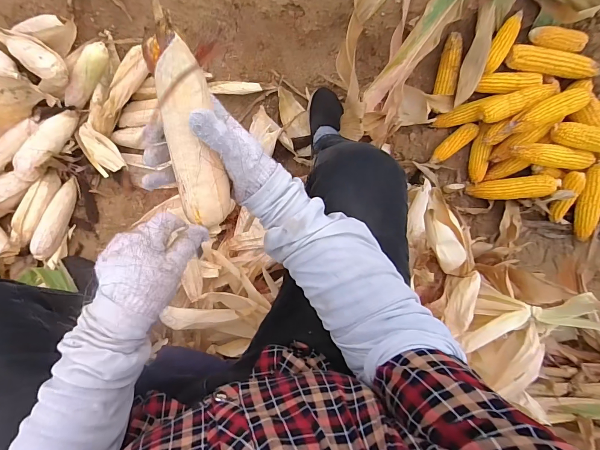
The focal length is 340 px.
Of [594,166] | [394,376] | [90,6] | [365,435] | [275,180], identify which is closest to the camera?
[365,435]

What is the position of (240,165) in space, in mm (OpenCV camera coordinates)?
(-63, -64, 356)

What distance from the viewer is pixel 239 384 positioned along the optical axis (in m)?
0.367

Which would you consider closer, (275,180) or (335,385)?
(335,385)

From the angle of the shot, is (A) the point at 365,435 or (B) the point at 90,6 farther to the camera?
(B) the point at 90,6

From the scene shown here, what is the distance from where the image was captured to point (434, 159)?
927 mm

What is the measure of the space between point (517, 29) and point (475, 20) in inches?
4.11

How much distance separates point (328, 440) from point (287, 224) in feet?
0.661

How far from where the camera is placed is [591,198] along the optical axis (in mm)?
911

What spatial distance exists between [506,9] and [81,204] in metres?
1.164

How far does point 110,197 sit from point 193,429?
0.729 m

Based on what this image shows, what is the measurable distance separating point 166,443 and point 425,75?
3.142ft

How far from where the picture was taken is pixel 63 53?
0.777m

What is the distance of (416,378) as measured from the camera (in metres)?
0.300

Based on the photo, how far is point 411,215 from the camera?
2.649ft

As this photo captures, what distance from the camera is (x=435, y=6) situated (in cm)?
80.6

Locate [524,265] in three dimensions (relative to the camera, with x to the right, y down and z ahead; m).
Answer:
(0.574, 0.101, 0.925)

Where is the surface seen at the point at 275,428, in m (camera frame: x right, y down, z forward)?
(-0.022, 0.167, 0.291)

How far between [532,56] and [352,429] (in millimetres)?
952

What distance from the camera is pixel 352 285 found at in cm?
37.3

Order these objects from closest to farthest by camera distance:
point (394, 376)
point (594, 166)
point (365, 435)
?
point (365, 435)
point (394, 376)
point (594, 166)

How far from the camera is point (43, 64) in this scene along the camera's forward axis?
2.358 ft

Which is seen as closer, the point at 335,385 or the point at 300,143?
the point at 335,385
